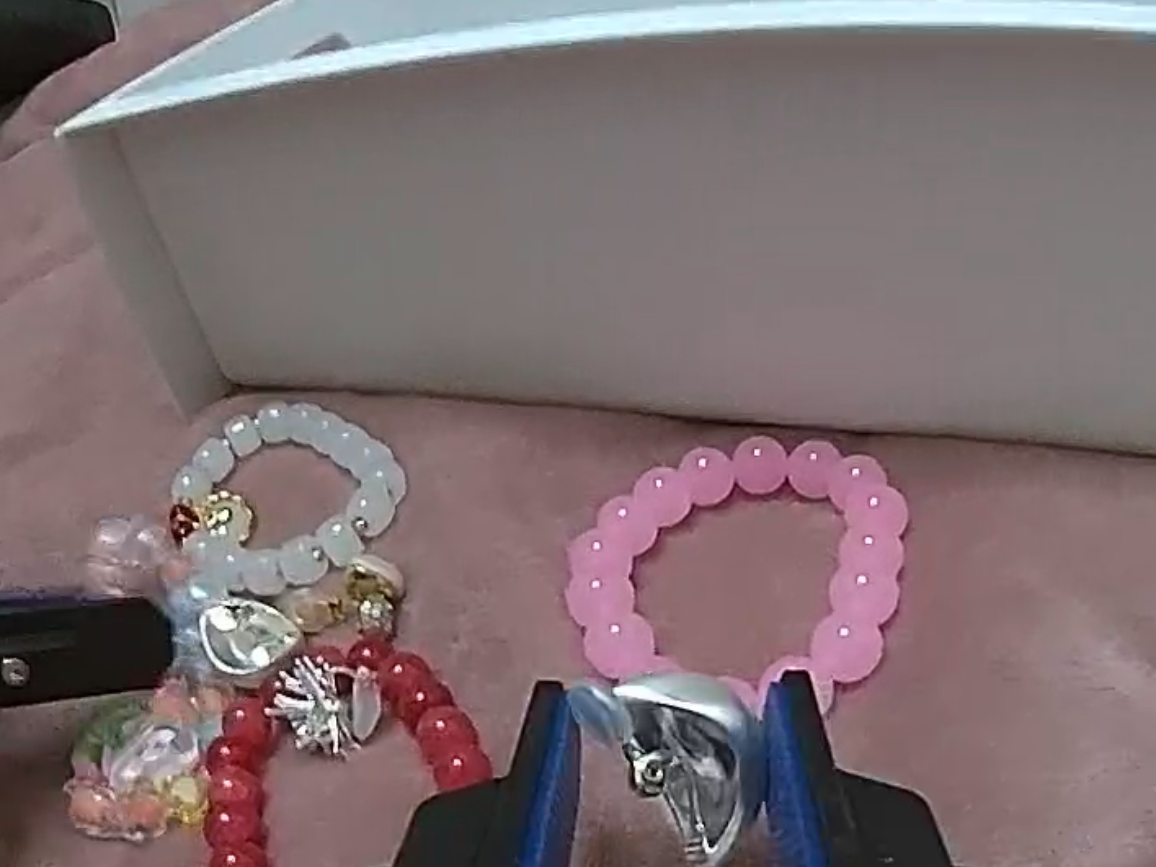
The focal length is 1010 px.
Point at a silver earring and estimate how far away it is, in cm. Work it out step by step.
Location: (698, 766)
Endpoints: (633, 677), (750, 820)
Size in pixels = √((750 − 633)² + (820 − 677)²) = 185 px
Real size ≈ 2.2 cm
Depth = focal length × real size ÷ size in pixels = 1010 × 2.2 ÷ 185 = 12.0 cm
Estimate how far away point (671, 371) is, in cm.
22.6
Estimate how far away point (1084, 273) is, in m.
0.18
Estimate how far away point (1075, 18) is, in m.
0.14
